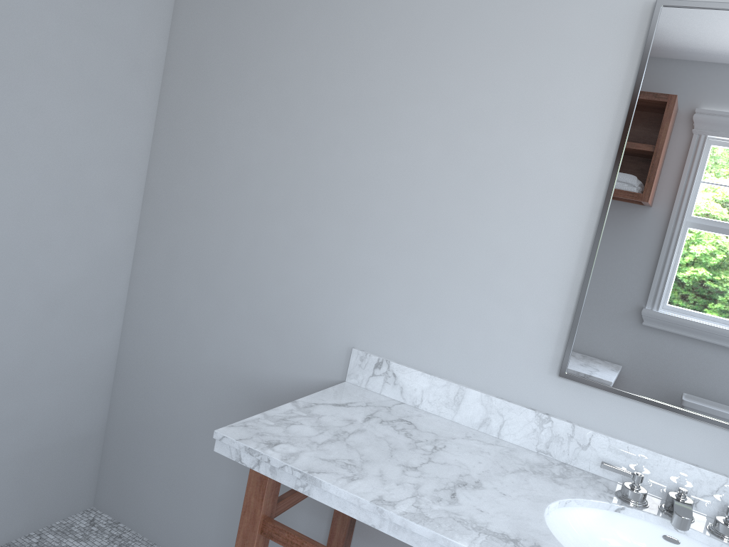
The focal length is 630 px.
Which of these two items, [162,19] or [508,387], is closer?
[508,387]

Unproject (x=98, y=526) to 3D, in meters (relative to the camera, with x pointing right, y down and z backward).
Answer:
(-1.02, 0.97, -2.43)

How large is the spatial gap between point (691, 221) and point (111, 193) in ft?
6.06

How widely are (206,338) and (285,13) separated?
114 centimetres

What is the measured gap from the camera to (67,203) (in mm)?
2106

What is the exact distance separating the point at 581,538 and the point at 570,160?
94 cm

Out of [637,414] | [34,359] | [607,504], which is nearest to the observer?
[607,504]

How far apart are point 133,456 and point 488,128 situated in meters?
1.80

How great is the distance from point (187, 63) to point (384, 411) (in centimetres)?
142

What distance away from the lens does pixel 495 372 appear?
1.78 m

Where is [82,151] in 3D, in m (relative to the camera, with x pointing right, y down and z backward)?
(-0.94, -0.41, -2.11)

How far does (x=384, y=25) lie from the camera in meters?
1.91

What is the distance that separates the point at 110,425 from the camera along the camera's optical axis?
2.49 meters

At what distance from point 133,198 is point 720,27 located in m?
1.92

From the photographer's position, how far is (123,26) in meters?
2.13

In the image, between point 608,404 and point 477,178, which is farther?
point 477,178

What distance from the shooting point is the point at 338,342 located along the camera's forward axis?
6.60 ft

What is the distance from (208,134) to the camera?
223 cm

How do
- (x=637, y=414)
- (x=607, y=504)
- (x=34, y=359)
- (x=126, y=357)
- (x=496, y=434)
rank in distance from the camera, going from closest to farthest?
(x=607, y=504)
(x=637, y=414)
(x=496, y=434)
(x=34, y=359)
(x=126, y=357)

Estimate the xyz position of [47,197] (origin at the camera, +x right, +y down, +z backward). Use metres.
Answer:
(-1.02, -0.24, -2.03)

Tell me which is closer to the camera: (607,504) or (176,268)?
(607,504)

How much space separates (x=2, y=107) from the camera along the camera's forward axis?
1.84 metres

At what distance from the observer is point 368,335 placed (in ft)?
6.44
